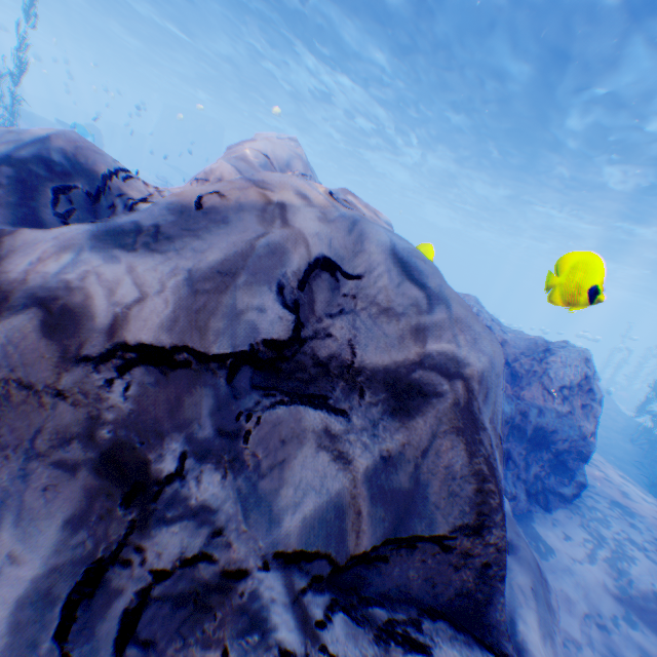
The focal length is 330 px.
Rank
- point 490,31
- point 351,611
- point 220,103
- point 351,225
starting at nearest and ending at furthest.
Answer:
point 351,611
point 351,225
point 490,31
point 220,103

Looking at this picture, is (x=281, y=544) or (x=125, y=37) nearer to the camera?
(x=281, y=544)

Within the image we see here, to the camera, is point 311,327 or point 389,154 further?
point 389,154

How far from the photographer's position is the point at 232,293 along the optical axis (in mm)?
1742

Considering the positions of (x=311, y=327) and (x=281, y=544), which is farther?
(x=311, y=327)

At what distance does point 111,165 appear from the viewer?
9.55ft

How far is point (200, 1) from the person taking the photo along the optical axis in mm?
18672

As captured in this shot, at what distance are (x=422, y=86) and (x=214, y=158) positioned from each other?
33.6 meters

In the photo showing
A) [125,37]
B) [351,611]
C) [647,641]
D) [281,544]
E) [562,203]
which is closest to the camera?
[281,544]

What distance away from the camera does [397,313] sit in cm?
196

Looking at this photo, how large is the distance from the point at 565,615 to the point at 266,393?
631cm

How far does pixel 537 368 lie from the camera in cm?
743

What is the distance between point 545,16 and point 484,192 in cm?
2245

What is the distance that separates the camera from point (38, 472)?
1274mm

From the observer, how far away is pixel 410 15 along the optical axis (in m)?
13.1

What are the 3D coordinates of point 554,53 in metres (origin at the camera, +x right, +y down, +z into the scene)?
(8.28, -10.05, 12.02)

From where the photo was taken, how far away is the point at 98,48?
127 ft

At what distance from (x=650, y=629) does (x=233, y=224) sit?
815 centimetres

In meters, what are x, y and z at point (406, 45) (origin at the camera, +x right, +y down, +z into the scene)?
(3.55, -12.94, 15.03)

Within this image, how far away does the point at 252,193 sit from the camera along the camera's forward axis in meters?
2.20

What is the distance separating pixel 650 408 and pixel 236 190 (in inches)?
774

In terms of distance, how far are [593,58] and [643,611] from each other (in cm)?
1590

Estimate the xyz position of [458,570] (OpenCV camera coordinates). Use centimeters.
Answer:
(68, 127, 172)
